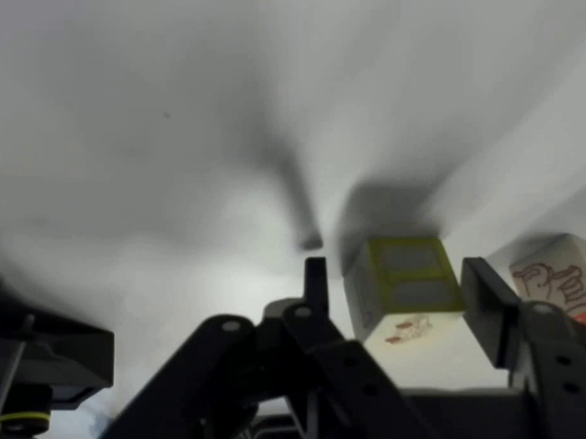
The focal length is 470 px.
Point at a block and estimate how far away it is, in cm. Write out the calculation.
Location: (403, 296)
Edges: (381, 237), (419, 346)
Size in pixels = √((419 − 381)² + (346 − 237)²) = 115 px
True size ≈ 4.1 cm
Depth = focal length × true size ÷ size in pixels = 470 × 4.1 ÷ 115 = 16.8 cm
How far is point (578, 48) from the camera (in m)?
0.113
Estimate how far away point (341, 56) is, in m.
0.104
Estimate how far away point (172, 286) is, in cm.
17.6
